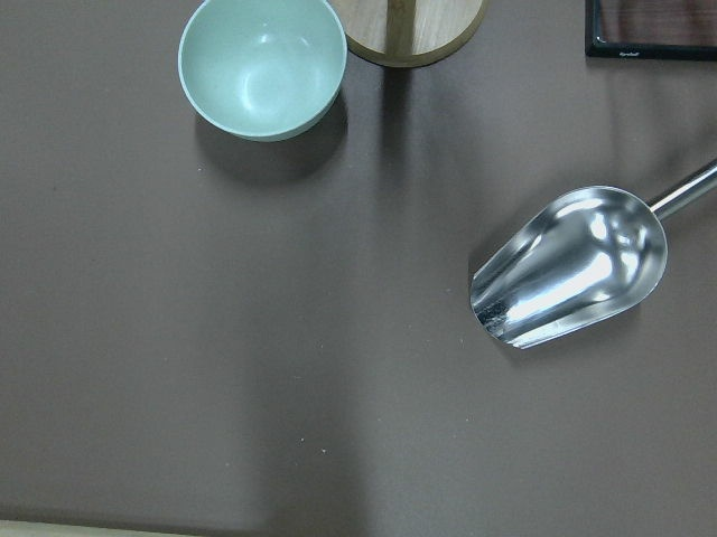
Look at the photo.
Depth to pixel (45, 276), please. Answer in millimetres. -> Approximately 450 millimetres.
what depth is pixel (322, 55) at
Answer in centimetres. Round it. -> The camera is 44 centimetres from pixel (322, 55).
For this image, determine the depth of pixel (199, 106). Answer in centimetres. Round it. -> The depth is 41 centimetres.
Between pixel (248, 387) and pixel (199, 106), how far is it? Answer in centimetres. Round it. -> That's roughly 23 centimetres.
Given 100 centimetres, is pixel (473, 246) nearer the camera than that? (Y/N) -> Y
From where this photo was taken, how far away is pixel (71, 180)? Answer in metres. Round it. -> That's 0.46 metres.
